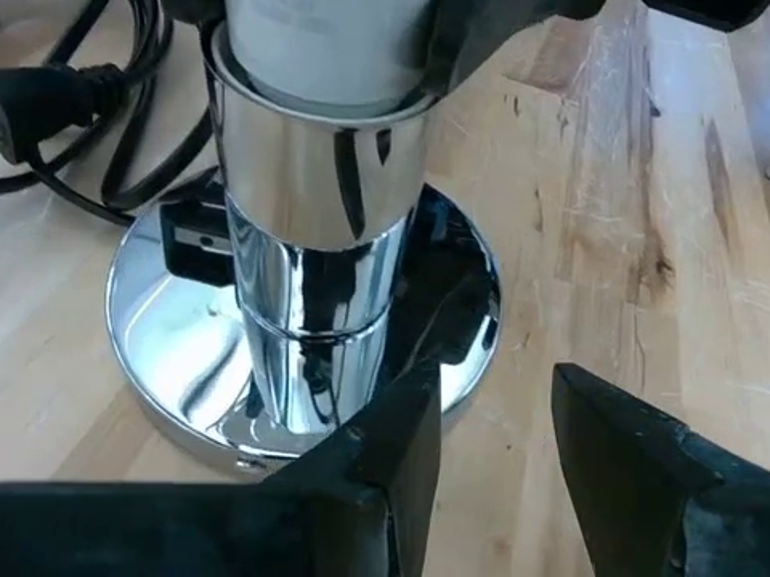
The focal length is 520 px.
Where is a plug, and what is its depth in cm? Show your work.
Pixel: (18, 104)
Opposite edges: (20, 162), (23, 68)
Size in the image = √((23 − 20)² + (162 − 68)²) = 94 px
Physical size ≈ 2.3 cm
Depth = focal length × physical size / size in the image = 520 × 2.3 / 94 = 12.7 cm
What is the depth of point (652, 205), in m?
0.204
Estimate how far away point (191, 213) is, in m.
0.129
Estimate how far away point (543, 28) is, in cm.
28.0
